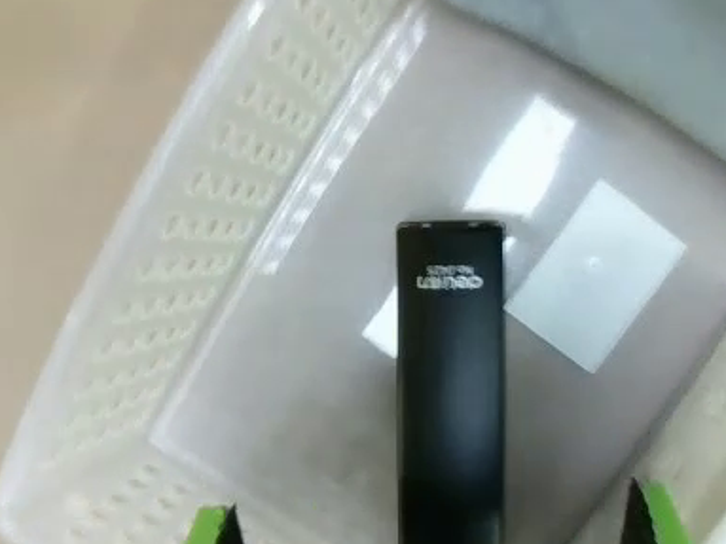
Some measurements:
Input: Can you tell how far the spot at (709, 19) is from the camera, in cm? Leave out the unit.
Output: 12.9
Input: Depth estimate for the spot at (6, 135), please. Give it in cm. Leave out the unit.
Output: 22.9
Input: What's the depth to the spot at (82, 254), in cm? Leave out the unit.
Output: 22.8
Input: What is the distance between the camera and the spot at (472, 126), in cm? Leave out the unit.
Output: 20.7
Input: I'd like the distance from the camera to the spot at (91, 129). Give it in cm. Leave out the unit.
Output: 22.4
